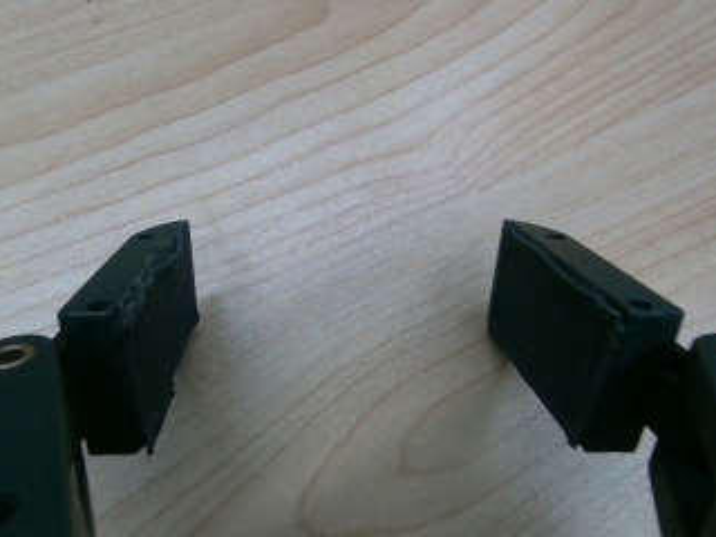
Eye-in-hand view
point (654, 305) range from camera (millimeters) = 69
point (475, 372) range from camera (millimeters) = 104
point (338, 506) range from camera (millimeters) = 90
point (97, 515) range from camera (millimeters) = 85
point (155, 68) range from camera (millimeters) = 134
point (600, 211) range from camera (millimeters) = 125
